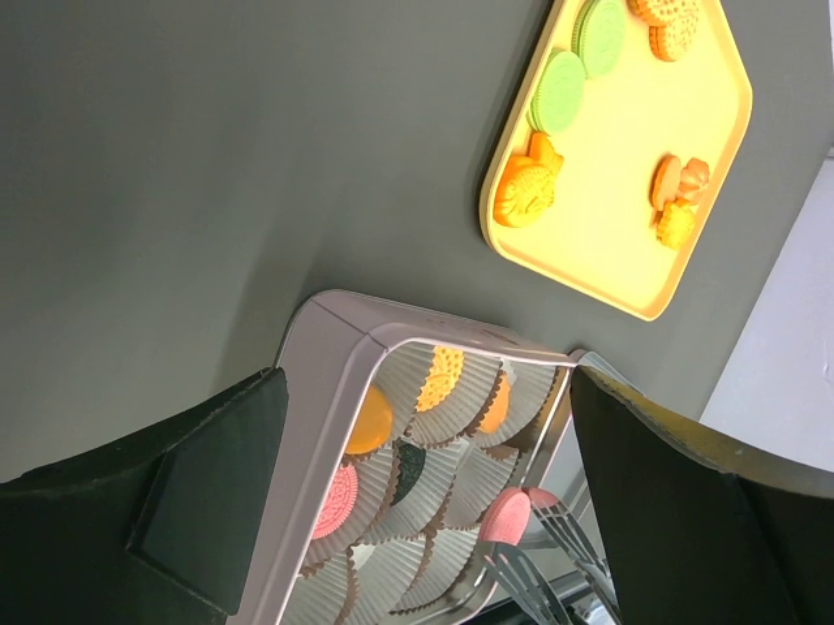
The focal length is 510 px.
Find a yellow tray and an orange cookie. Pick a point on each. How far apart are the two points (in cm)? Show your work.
Yellow tray: at (653, 110), depth: about 36.4 cm
Orange cookie: at (667, 176), depth: about 40.0 cm
Gap in the image plane: about 4.7 cm
Depth gap = 40.0 - 36.4 = 3.6 cm
Straight-line distance = sqrt(gap in the image plane^2 + depth gap^2) = sqrt(4.7^2 + 3.6^2) = 5.9 cm
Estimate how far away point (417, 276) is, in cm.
26.8
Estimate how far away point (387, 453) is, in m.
0.245
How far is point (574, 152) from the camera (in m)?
0.317
